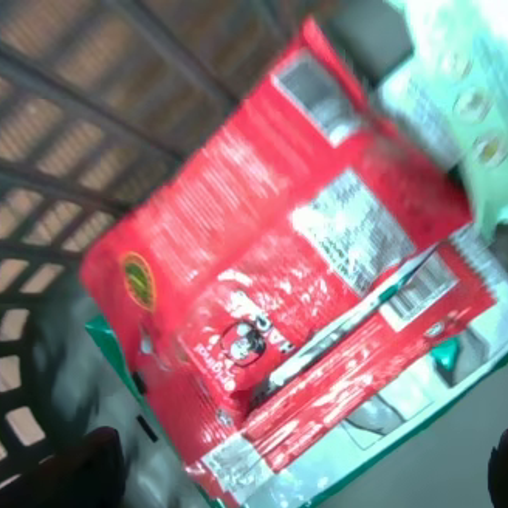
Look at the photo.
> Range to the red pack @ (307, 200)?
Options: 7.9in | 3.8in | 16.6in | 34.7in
7.9in
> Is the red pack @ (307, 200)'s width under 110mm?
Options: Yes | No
No
